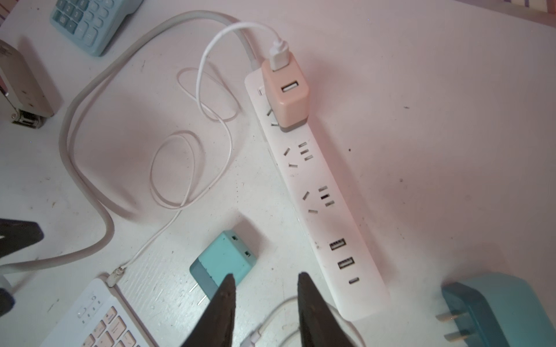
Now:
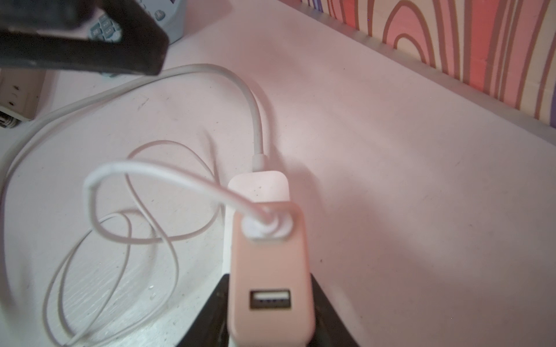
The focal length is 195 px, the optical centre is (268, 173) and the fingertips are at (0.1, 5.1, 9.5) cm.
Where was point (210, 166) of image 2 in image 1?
[221, 82]
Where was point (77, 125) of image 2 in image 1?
[99, 102]
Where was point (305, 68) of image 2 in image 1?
out of view
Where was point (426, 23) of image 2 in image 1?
out of view
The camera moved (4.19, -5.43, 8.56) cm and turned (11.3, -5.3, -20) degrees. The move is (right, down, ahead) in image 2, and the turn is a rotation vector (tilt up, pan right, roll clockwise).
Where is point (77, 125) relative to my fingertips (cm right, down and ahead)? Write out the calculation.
Same point in image 1: (99, 102)
Lens distortion: small
With the camera's turn undone = (99, 102) rotated by (-11.3, 5.3, 20) degrees = (161, 103)
Parallax in x = 161 - 77 = 84 px
Pixels from centre = 161 - 268 = -107 px
Depth = (focal length × move right - pixels from centre × move ahead) / parallax = (195 × 4.19 - (-107) × 8.56) / 84 = (817.05 - (-915.92)) / 84 = 1732.97 / 84 = 20.6 cm
Right of the camera ≈ -20.3 cm
Down from the camera ≈ -4.8 cm
From the fingertips = (right, down, depth) - fingertips = (-20.3, -4.8, 20.6) - (0.1, 5.1, 9.5) = (-20.4, -9.9, 11.1) cm
Would closing now pinch that exact spot? no
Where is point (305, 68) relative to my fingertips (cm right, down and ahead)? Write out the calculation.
Same point in image 1: out of view, so can't triangulate
Estimated depth ≈ 19.6 cm
Right of the camera ≈ 3.8 cm
Down from the camera ≈ -9.8 cm
From the fingertips = (right, down, depth) - fingertips = (3.8, -9.8, 19.6) - (0.1, 5.1, 9.5) = (3.7, -14.9, 10.1) cm
Would closing now pinch that exact spot? no
